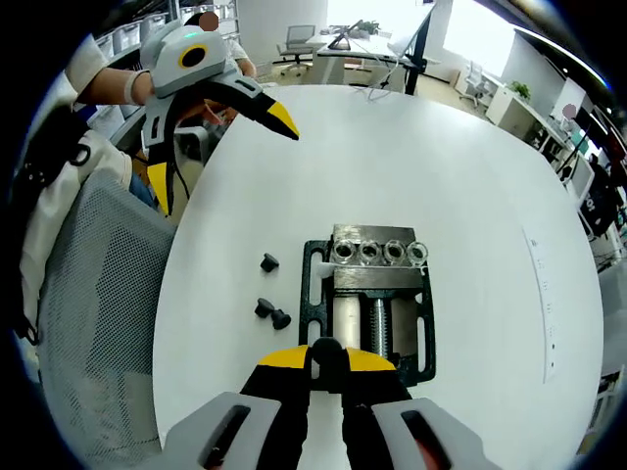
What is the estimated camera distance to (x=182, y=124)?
710mm

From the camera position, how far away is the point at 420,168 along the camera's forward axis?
289 millimetres

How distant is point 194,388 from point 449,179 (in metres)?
0.45

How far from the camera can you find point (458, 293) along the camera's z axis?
7.91 inches

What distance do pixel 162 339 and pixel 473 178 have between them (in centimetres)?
53.5

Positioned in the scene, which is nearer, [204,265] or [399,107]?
[204,265]

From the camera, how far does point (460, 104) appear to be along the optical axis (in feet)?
7.69

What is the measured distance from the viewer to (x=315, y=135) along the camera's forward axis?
12.62 inches

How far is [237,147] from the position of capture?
1.019ft

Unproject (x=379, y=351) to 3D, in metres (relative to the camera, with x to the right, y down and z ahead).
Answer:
(0.045, 0.081, 0.143)

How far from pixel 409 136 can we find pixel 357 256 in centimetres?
30.8

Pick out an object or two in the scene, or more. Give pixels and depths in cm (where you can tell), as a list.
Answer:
- grey mesh chair [89,323]
- vise screw [377,323]: 15.5 cm
- small dark stopper [325,346]: 11.2 cm
- vials [395,251]: 17.2 cm

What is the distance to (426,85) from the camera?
2568 mm

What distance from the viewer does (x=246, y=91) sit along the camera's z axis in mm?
161

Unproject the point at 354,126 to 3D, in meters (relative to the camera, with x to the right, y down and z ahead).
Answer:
(0.059, -0.227, 0.338)

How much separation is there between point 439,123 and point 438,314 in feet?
1.46

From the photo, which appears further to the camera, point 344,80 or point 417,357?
point 344,80

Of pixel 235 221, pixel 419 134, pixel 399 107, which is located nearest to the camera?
pixel 235 221
